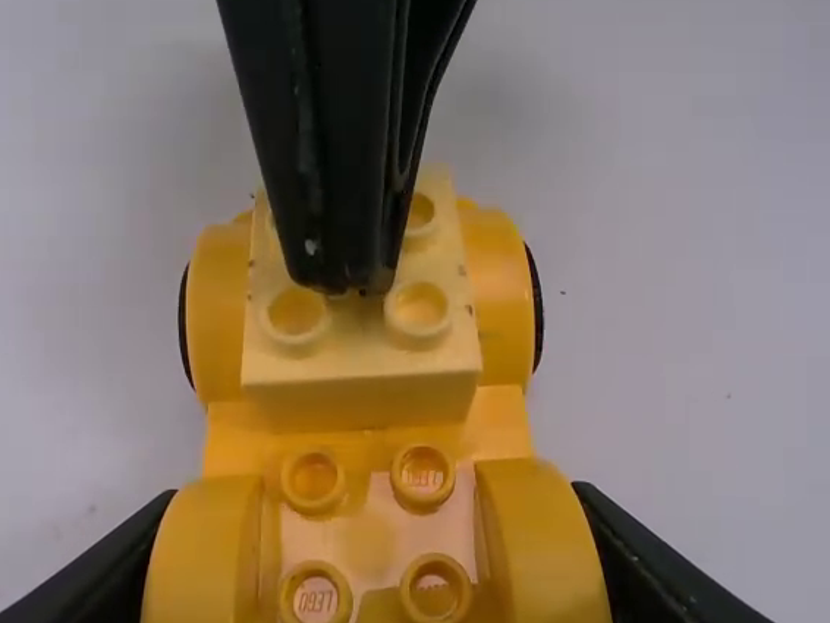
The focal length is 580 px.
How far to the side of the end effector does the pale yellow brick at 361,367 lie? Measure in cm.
Should be 0.2 cm left.
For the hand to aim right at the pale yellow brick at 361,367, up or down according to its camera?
Shift up, then it points at the pale yellow brick at 361,367.
